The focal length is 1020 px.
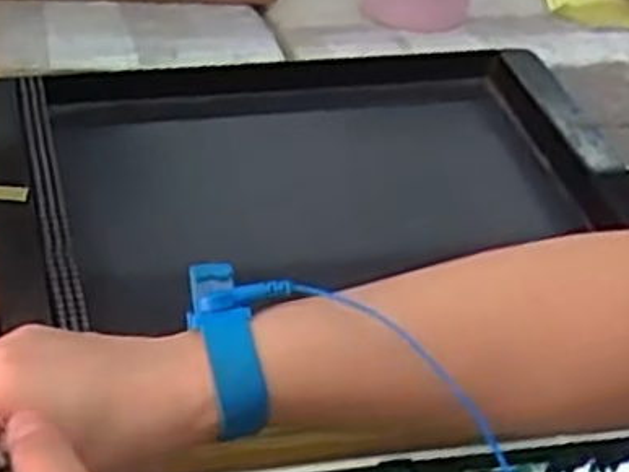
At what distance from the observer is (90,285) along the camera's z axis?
52.6 centimetres

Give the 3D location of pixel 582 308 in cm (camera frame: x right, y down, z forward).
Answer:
(9.7, 2.7, 41.4)

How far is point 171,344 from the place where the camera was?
40.0 cm

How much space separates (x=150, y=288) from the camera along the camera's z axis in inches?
21.40

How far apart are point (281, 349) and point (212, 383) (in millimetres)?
30

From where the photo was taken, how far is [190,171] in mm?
612

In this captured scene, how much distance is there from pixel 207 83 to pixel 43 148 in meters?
0.14

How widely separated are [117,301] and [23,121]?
5.16 inches

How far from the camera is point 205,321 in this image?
1.301 feet

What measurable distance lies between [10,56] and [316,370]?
0.36m

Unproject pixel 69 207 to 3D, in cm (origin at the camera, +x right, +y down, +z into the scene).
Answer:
(-13.5, -1.5, 54.2)

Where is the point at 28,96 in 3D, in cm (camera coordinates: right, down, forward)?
(-17.4, -8.5, 59.5)

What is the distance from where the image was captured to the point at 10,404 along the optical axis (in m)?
0.37

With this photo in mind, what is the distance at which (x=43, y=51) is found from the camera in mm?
652

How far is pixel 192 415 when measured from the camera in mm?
380

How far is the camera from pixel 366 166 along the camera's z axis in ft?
2.17

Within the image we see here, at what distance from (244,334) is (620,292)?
14.2cm
